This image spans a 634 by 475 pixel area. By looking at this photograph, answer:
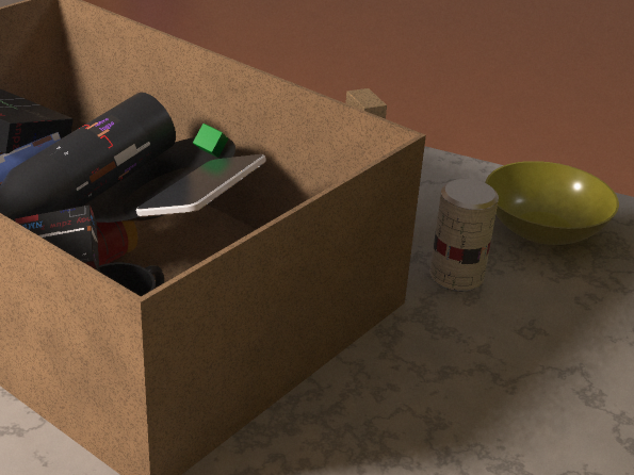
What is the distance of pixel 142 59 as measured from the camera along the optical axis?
1280 millimetres

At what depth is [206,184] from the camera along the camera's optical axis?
1011 mm

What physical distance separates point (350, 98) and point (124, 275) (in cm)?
54.0

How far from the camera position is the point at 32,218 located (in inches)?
40.97

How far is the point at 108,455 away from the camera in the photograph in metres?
0.91

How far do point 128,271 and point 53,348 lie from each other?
173 millimetres

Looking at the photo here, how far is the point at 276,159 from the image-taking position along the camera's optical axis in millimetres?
1194

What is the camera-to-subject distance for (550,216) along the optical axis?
133.3 cm

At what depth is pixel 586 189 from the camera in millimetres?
1336

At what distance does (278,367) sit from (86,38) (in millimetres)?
597

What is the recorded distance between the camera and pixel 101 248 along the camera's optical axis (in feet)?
3.74

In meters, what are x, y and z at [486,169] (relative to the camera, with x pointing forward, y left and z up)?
(1.443, -0.246, 0.098)

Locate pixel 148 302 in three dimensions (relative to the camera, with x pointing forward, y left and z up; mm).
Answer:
(781, 133, -52)

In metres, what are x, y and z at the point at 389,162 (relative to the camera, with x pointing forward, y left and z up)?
(1.001, -0.073, 0.076)

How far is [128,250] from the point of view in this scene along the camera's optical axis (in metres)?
1.18

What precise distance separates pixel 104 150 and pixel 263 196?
8.47 inches
